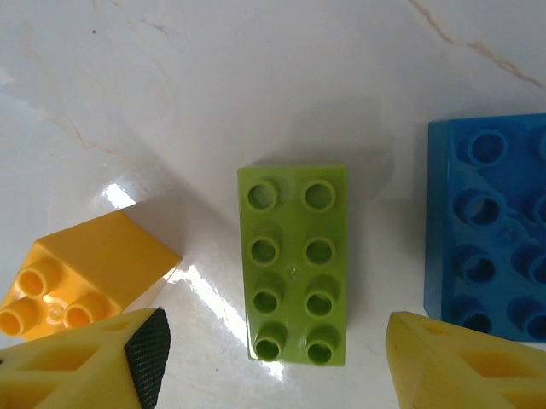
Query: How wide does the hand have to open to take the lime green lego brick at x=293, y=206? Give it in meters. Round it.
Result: roughly 0.03 m
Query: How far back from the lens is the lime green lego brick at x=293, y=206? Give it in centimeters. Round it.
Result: Depth: 10 cm.
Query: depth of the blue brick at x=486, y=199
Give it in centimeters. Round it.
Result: Estimated at 9 cm.
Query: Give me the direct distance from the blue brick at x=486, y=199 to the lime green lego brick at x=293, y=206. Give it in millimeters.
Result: roughly 51 mm
